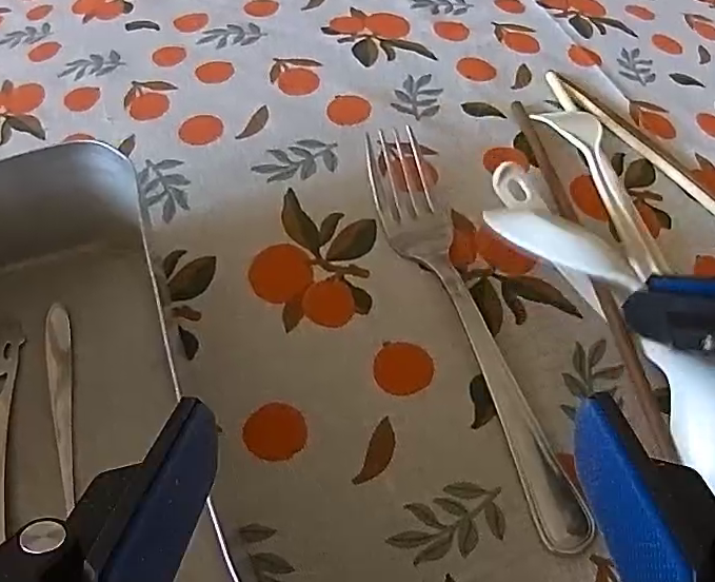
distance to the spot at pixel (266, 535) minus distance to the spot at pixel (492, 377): -31 mm.
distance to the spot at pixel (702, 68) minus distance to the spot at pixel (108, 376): 122 mm.
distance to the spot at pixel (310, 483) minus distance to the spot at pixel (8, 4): -165 mm.
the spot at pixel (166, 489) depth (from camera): 98 mm.
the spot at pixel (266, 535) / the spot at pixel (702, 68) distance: 350 mm.
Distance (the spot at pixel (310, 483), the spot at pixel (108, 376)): 80 mm.
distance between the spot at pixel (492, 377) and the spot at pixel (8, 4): 390 mm.
